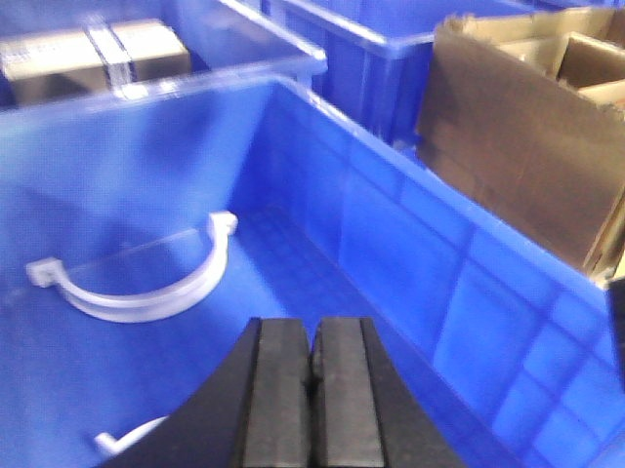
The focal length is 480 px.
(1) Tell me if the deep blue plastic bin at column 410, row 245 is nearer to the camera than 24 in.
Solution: Yep.
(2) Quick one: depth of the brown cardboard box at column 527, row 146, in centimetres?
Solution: 49.8
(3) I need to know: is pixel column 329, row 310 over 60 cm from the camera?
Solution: Nope.
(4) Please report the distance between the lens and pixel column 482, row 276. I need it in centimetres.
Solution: 32.0
